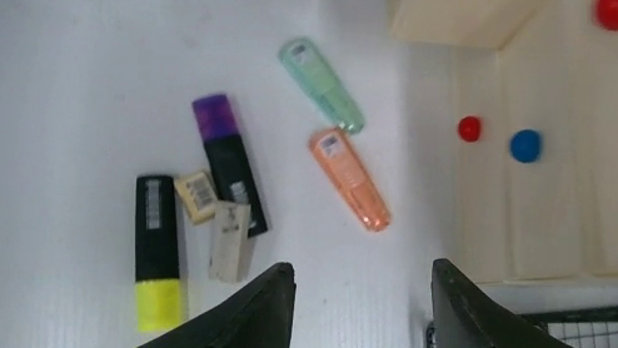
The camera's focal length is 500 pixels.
Q: If a printer prints this photo starting from its top edge, which of the blue knob near x=526, y=143 or the red knob near x=616, y=5 gets printed first?
A: the red knob
Q: A stop to keep the blue knob near x=526, y=143 from being shoved away by the gripper should go on which side of the blue knob near x=526, y=143, right or left, in the camera's view?
A: right
Q: If a scanner read this picture from top to bottom, which of the red knob near x=616, y=5 or the blue knob near x=526, y=143 would get scanned first?
A: the red knob
